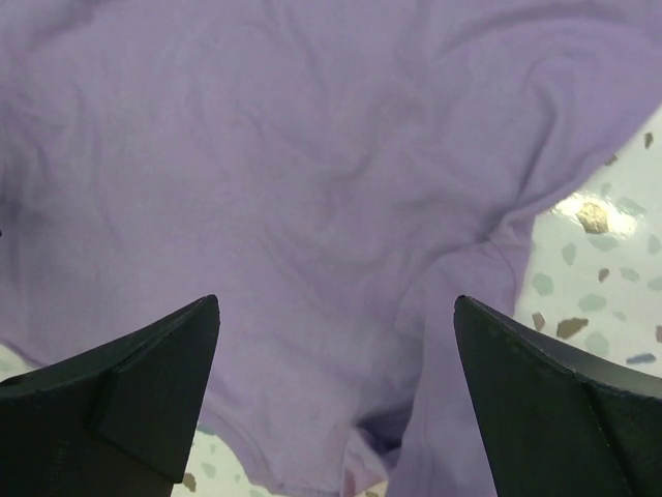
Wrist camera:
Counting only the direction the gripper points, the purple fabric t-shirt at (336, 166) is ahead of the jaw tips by 5.5 inches.
